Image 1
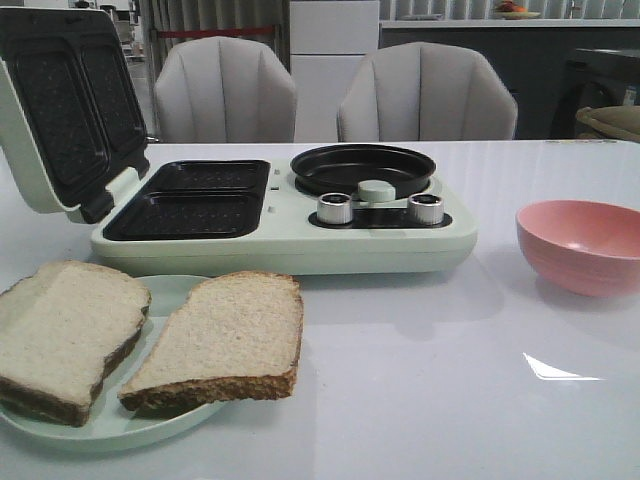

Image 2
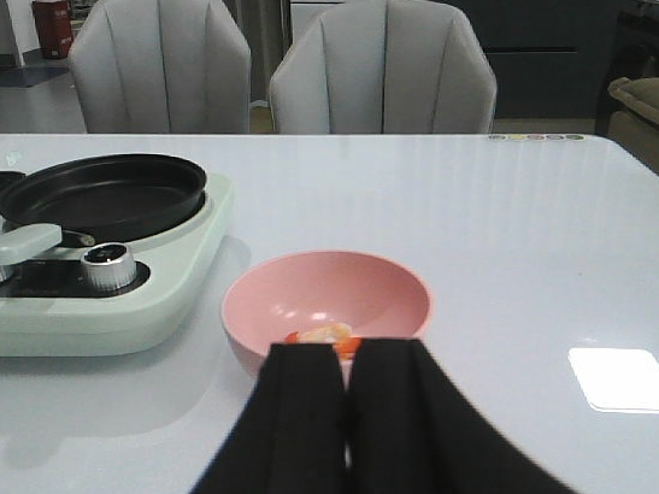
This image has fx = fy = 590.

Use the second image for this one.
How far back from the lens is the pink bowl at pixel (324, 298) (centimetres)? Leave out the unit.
42.5

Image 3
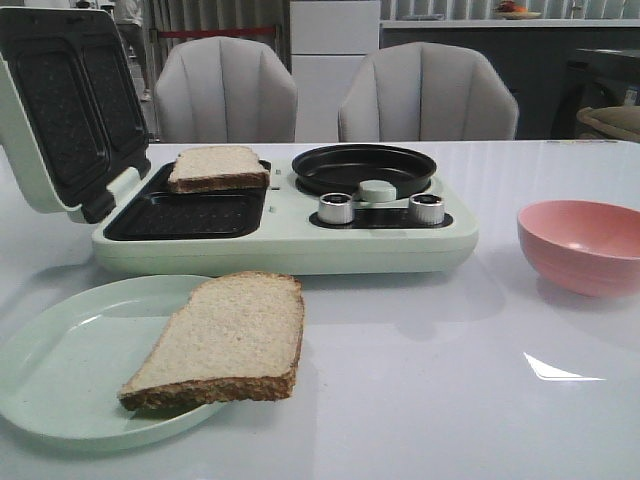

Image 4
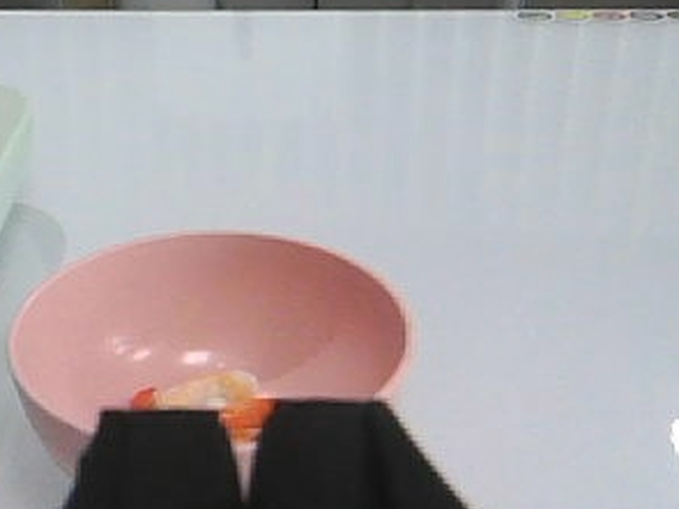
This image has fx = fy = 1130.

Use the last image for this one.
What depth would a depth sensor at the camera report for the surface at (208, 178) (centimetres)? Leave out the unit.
61.0

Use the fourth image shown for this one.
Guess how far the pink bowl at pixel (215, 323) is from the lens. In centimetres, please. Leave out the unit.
42.3

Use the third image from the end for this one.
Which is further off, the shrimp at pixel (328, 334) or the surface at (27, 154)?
surface at (27, 154)

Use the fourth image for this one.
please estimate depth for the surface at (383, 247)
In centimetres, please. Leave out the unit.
54.8

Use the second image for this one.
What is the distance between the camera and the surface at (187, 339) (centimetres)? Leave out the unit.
43.6

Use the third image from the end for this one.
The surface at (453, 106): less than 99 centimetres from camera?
No

